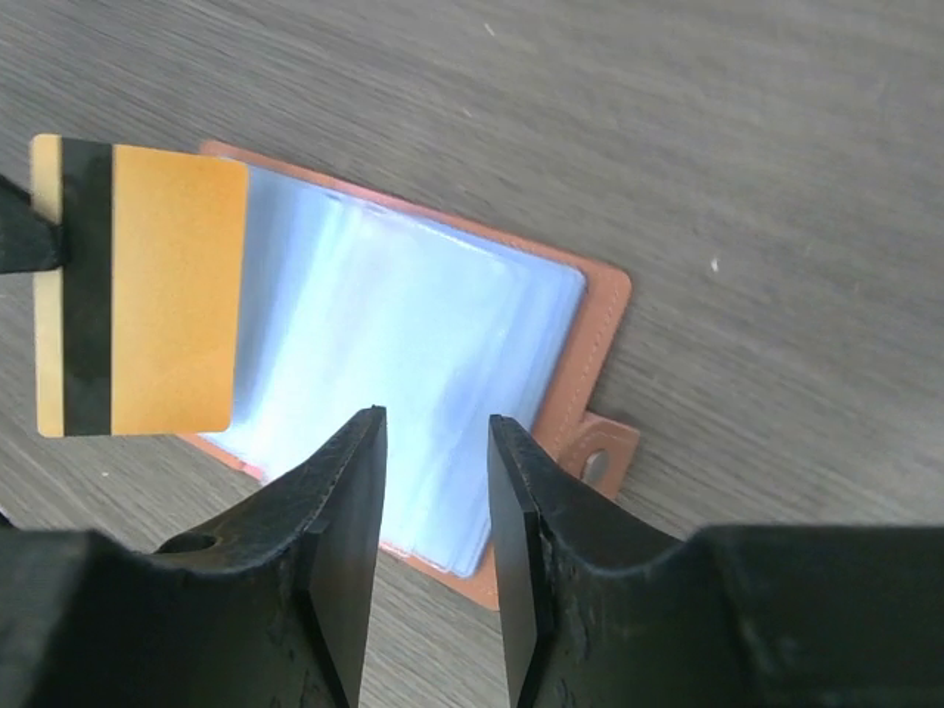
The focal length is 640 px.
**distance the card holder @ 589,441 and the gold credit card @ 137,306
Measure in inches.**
5.3 in

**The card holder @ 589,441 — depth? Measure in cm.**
17.8 cm

